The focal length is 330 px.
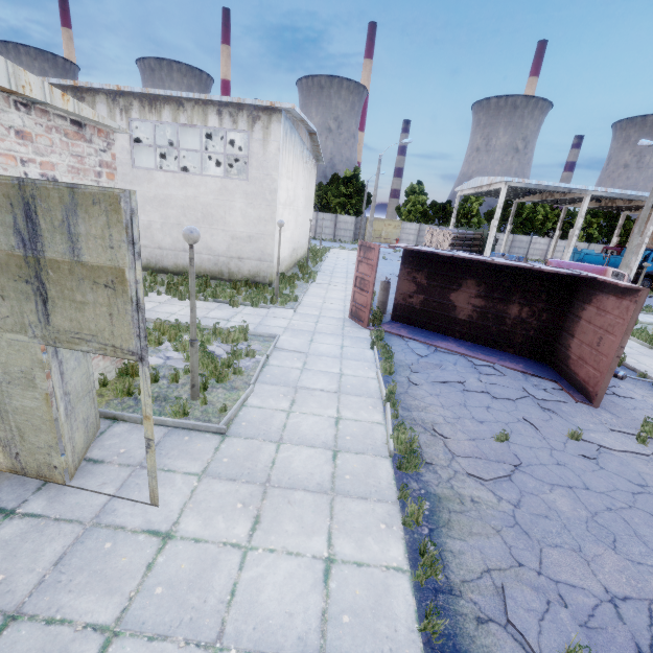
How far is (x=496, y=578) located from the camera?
4063 mm

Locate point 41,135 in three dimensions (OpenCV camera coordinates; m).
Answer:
(-4.27, -2.87, 5.03)

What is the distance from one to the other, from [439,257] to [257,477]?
9.78 metres

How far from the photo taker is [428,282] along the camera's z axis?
1236cm

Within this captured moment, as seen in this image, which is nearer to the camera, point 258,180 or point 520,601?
point 520,601

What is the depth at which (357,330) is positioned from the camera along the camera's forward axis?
40.2ft

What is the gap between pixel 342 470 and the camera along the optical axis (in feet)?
18.0

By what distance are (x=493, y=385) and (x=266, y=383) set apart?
19.9 feet

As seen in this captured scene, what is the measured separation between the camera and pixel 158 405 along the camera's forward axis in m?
6.62

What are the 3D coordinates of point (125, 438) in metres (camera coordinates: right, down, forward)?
(-3.39, 1.90, 5.66)

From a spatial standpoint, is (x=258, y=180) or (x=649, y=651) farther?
(x=258, y=180)

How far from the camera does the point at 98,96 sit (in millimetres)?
15017

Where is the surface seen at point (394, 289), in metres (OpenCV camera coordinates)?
(4.09, -2.18, 20.06)

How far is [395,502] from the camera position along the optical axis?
500 centimetres

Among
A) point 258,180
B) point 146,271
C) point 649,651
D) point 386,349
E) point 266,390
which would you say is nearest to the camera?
point 649,651

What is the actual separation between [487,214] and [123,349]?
62377 mm

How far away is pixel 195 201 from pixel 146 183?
246 centimetres

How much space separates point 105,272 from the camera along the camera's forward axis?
3.42 meters

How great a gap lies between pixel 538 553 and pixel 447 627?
183 centimetres

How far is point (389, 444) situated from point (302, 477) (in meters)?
1.74

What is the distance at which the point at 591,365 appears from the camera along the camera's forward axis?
869cm

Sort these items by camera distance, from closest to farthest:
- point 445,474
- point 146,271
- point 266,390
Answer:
point 445,474 < point 266,390 < point 146,271

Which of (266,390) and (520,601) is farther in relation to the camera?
(266,390)
